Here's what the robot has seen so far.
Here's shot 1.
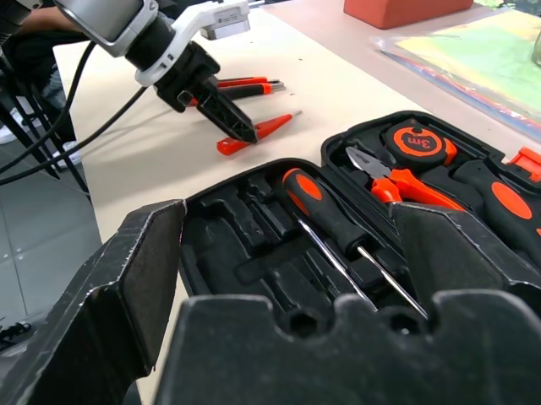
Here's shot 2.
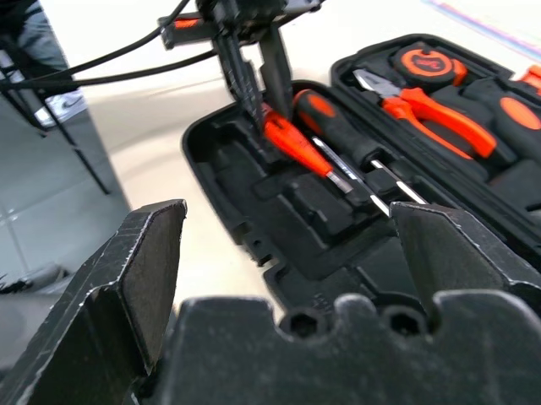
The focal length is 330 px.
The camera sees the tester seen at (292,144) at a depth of 25 cm.
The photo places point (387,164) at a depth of 25 cm.
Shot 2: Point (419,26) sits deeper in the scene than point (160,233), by 32 cm.
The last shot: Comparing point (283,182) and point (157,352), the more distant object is point (283,182).
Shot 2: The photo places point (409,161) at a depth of 24 cm.
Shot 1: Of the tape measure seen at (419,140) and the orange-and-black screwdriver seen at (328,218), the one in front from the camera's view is the orange-and-black screwdriver.
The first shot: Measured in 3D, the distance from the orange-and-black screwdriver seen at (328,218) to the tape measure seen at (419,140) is 13 cm.
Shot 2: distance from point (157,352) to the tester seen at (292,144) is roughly 20 cm
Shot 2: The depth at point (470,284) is 7 cm.
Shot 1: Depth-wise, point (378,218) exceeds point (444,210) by 17 cm.
